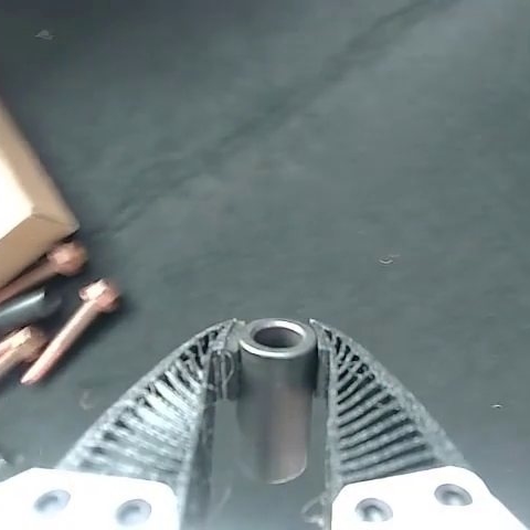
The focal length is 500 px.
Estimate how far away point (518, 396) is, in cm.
24.9
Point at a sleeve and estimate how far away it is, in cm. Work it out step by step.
Location: (276, 409)
Opposite edges: (276, 483), (278, 319)
Apparent size = sqrt((278 - 276)^2 + (483 - 319)^2) = 164 px
Real size ≈ 4.3 cm
Distance from the camera = focal length * real size / apparent size = 500 * 4.3 / 164 = 13.1 cm
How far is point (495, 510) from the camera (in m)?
0.07
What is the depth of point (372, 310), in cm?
26.9
